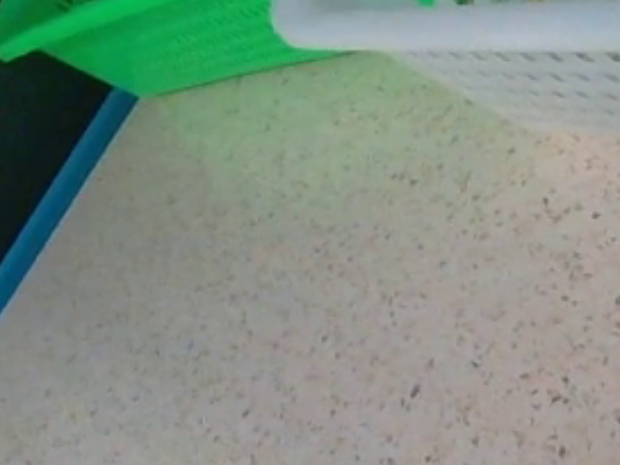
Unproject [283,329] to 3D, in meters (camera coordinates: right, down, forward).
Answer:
(-0.011, 0.044, 0.404)

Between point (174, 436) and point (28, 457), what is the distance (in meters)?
0.130

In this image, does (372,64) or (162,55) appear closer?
(372,64)

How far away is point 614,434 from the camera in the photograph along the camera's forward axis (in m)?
0.257

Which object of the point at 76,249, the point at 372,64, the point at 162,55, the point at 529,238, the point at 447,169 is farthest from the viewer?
the point at 76,249

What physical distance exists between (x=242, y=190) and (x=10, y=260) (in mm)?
280

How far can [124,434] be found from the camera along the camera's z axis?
45.1cm

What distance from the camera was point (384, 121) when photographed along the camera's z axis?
0.434 metres

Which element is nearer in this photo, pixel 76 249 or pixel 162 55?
pixel 162 55

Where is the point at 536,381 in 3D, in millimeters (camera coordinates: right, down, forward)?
(76, 50, 289)

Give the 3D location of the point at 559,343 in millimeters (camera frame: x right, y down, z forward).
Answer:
(84, 37, 291)

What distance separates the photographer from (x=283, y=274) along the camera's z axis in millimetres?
426

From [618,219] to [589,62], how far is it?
7.9cm

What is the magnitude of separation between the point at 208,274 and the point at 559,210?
0.687 feet

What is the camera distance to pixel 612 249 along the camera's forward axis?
0.972 feet

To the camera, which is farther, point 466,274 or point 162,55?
point 162,55

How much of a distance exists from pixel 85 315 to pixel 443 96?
26.0 centimetres

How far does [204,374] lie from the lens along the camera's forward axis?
428 millimetres

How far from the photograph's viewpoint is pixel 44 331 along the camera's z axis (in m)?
0.576

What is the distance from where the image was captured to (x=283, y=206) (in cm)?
45.8

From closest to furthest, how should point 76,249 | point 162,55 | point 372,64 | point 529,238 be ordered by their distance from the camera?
point 529,238, point 372,64, point 162,55, point 76,249

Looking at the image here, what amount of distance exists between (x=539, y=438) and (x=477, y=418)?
28 mm

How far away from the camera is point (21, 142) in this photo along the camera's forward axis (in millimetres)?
715
